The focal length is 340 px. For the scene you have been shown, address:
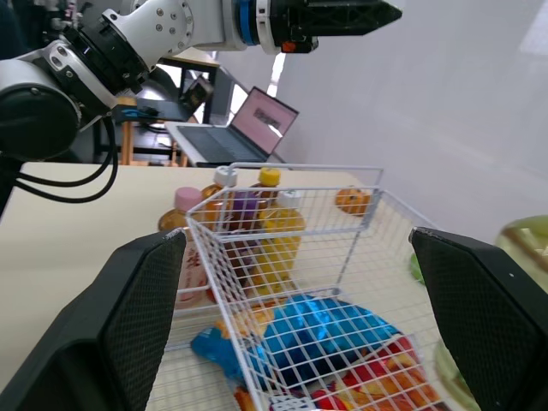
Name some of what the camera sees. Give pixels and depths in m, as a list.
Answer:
- laptop [266, 120]: 1.191 m

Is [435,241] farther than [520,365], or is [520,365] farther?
[435,241]

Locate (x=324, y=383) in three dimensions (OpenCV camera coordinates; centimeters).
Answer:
(4.3, 15.6, 29.7)

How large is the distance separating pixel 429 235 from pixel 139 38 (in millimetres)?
285

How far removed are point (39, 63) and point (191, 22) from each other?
12.5 cm

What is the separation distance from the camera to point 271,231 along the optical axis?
1.336 feet

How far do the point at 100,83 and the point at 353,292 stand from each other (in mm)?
419

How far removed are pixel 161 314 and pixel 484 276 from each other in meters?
0.07

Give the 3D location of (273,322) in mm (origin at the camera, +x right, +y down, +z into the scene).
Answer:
(-2, 102, 299)

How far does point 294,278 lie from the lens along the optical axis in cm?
50.3

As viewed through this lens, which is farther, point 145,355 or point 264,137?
point 264,137

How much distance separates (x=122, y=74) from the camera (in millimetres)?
286

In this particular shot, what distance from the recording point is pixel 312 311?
1.057 ft

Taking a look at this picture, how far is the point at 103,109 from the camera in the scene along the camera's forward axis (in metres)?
0.29

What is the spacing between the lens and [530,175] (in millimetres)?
667

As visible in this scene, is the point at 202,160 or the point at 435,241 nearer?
the point at 435,241

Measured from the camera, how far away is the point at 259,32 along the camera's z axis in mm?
287

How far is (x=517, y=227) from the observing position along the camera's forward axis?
172mm
